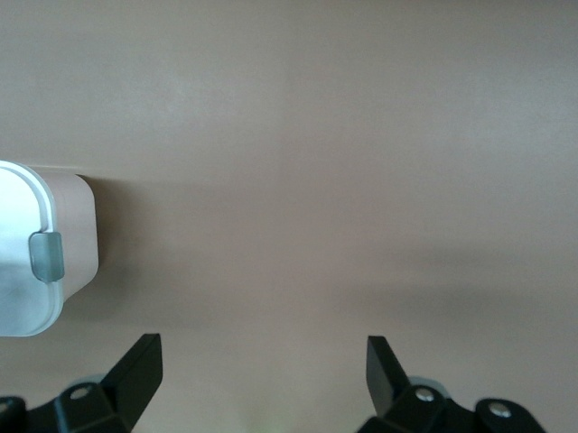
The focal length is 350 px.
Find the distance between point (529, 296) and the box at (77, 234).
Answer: 726 millimeters
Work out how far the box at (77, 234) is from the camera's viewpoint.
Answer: 508 millimeters
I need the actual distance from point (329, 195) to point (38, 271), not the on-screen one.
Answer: 416 millimeters
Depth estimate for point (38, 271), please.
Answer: 439 millimeters
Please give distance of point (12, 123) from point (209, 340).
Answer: 492 millimeters
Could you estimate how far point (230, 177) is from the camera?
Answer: 570 millimeters
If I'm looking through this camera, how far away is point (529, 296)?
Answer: 581 millimeters
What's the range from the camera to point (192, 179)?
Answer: 573 millimeters
